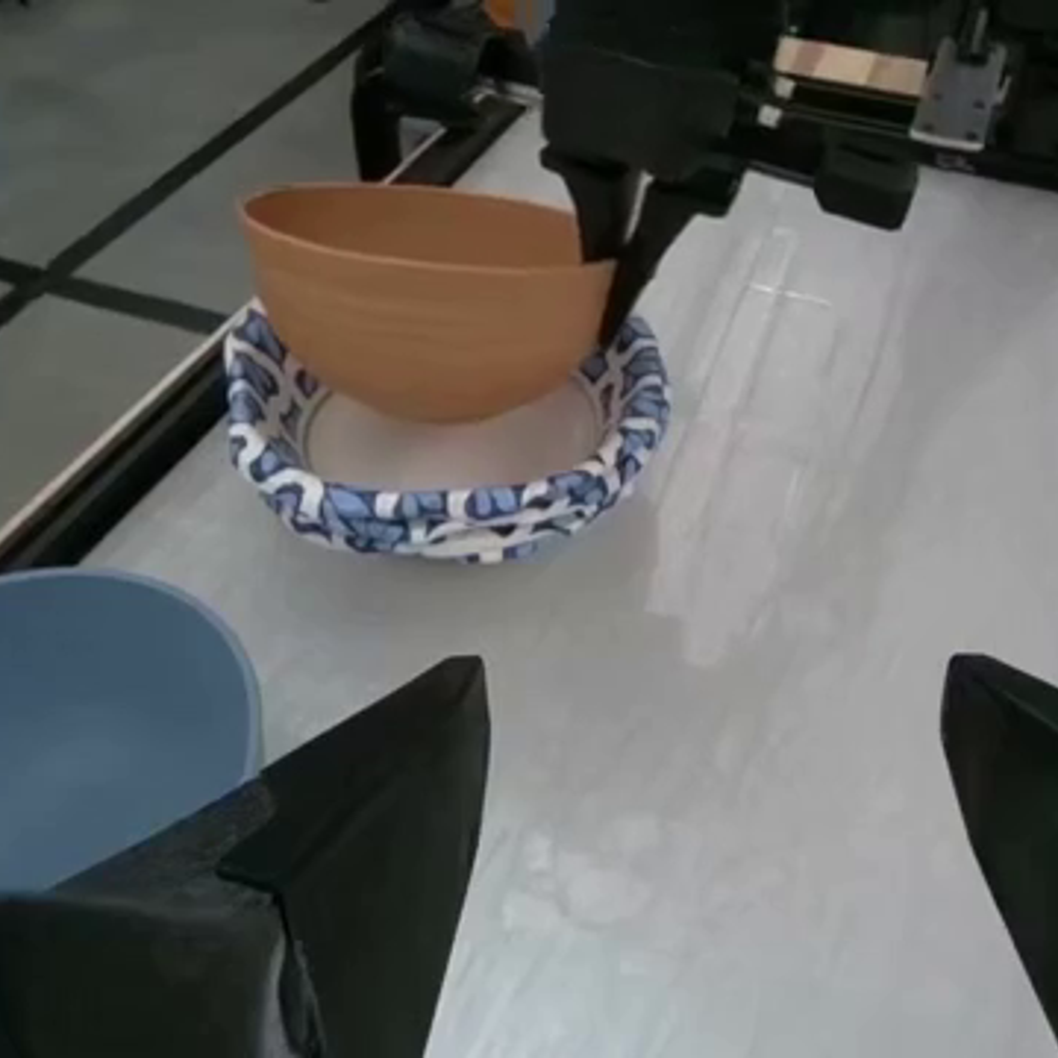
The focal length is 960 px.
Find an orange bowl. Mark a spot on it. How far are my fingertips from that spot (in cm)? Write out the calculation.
Where the fingertips would meet: at (717, 704), depth ≈ 11.0 cm
Orange bowl: at (433, 295), depth ≈ 34.3 cm
Ahead = object depth − fingertip depth = 34.3 − 11.0 = 23.3 cm
Right of the fingertips ≈ -8.1 cm
Down from the fingertips ≈ -10.7 cm
Total distance = √(ahead² + right² + down²) = √(23.3² + (-8.1)² + (-10.7)²) = 26.9 cm
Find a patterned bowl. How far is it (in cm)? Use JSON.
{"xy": [474, 524], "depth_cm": 36.6}
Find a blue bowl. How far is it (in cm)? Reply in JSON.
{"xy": [27, 721], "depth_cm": 33.1}
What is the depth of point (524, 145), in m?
0.685
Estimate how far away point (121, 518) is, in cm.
43.8
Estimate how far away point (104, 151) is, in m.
2.330
